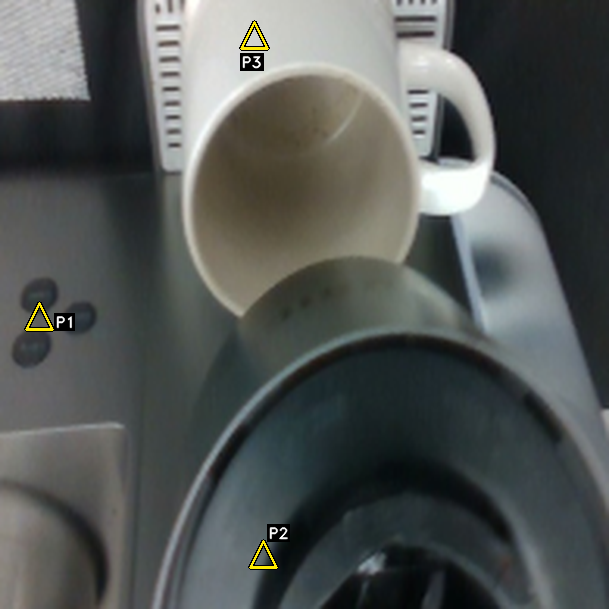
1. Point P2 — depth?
0.16m.
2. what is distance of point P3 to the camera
I'd say 0.29m.
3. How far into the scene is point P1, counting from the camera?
Roughly 0.35m from the viewpoint.
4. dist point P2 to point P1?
0.23m
